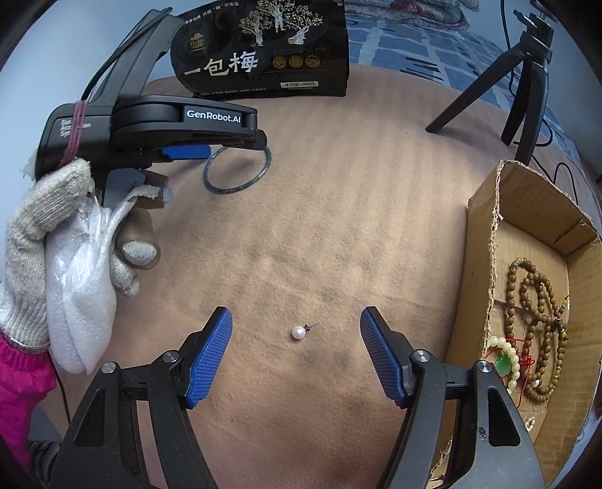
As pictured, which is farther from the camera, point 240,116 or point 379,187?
point 379,187

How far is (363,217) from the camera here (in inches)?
6.83

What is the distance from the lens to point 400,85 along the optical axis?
0.778 ft

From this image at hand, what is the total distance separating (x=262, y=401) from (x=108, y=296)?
0.393 feet

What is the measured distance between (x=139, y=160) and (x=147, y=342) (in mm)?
150

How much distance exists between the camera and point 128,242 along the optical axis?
0.354 feet

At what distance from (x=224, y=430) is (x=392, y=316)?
147mm

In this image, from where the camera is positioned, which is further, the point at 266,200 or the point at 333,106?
the point at 333,106

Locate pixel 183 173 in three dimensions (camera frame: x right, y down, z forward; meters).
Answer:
(-0.125, -0.084, 0.225)

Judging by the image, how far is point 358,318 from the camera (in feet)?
0.480

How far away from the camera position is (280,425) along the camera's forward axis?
124 mm

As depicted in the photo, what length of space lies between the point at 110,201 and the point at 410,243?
0.202 metres

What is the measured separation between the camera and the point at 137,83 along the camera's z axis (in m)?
0.075

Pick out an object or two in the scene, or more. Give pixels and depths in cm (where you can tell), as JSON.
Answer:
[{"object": "green stone", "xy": [502, 361]}, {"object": "small pearl stud earring", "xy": [298, 332], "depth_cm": 14.5}, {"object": "cardboard box", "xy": [485, 233], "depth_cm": 10.4}, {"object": "black tripod", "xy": [527, 75]}]

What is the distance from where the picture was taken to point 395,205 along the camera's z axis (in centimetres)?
17.3

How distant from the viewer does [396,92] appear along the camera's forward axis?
232 millimetres

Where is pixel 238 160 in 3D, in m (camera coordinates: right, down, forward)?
(-0.058, -0.090, 0.217)

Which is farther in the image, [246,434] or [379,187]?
[379,187]
